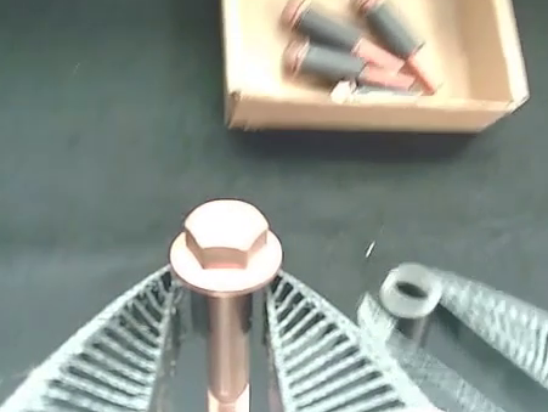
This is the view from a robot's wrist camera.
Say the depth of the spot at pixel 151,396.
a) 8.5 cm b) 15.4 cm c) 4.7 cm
a)
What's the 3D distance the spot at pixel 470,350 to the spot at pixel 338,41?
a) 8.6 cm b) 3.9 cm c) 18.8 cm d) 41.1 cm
c)
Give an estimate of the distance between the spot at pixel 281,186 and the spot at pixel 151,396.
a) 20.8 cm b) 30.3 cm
a)
